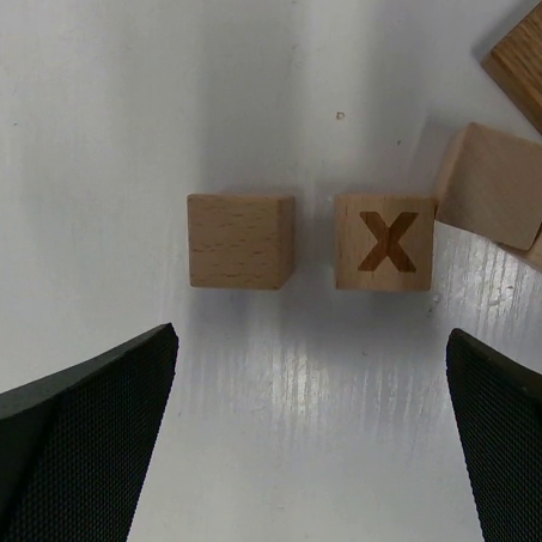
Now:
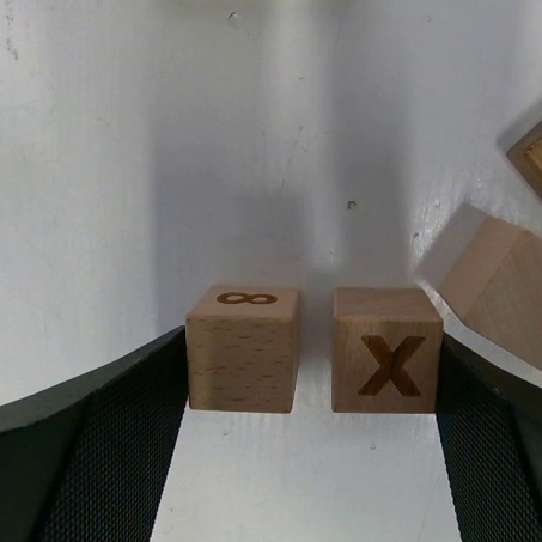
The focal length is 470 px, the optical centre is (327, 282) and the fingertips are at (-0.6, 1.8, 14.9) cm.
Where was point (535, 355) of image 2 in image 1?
[512, 236]
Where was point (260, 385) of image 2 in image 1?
[251, 262]
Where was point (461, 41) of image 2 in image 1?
out of view
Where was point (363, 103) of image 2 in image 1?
[348, 22]
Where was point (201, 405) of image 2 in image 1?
[200, 281]
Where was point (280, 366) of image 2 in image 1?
[269, 243]
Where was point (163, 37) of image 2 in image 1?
out of view
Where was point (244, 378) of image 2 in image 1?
[237, 255]
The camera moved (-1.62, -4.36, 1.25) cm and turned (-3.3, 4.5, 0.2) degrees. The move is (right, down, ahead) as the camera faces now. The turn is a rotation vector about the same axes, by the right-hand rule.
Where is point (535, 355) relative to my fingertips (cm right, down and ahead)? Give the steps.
Match in image 1: (512, 236)
Lens distortion: small
Without the rotation = (512, 236) rotated by (3.3, -4.5, -0.2) degrees = (472, 210)
Shift in y = 210 − 355 = -145 px
Pixels from centre = 210 − 282 = -72 px
Depth = (focal length × move down − pixels from centre × move ahead) ÷ shift = (470 × (-4.36) − (-72) × 1.25) ÷ (-145) = (-2049.2 − (-90)) ÷ (-145) = -1959.2 ÷ (-145) = 13.5 cm
Right of the camera = (x − centre x) × depth ÷ focal length = (535 − 327) × 13.5 ÷ 470 = 6.0 cm
Down from the camera = (y − centre y) × depth ÷ focal length = (355 − 282) × 13.5 ÷ 470 = 2.1 cm
From the fingertips = (right, down, depth) − fingertips = (6.0, 2.1, 13.5) − (-0.6, 1.8, 14.9) = (6.6, 0.3, -1.4) cm
Is that point where the fingertips would close? no
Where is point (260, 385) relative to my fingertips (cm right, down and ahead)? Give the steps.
Match in image 1: (251, 262)
Lens distortion: small
Without the rotation = (251, 262) rotated by (3.3, -4.5, -0.2) degrees = (212, 235)
Shift in y = 235 − 385 = -150 px
Pixels from centre = 235 − 282 = -47 px
Depth = (focal length × move down − pixels from centre × move ahead) ÷ shift = (470 × (-4.36) − (-47) × 1.25) ÷ (-150) = (-2049.2 − (-58.75)) ÷ (-150) = -1990.45 ÷ (-150) = 13.3 cm
Right of the camera = (x − centre x) × depth ÷ focal length = (260 − 327) × 13.3 ÷ 470 = -1.9 cm
Down from the camera = (y − centre y) × depth ÷ focal length = (385 − 282) × 13.3 ÷ 470 = 2.9 cm
From the fingertips = (right, down, depth) − fingertips = (-1.9, 2.9, 13.3) − (-0.6, 1.8, 14.9) = (-1.3, 1.1, -1.6) cm
Is that point where the fingertips would close? yes
